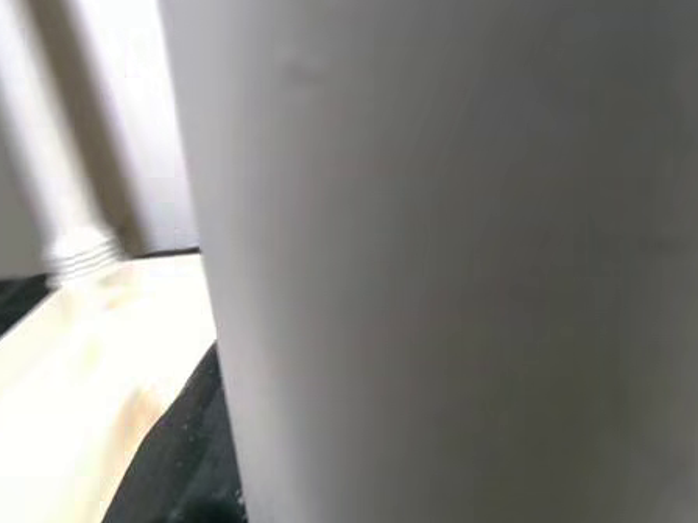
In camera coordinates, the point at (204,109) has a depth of 47 millimetres.
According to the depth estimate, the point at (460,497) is 56 millimetres from the camera.
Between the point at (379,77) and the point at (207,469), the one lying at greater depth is the point at (207,469).
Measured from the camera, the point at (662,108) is 42 millimetres away.
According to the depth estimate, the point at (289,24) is 40 millimetres from the camera.
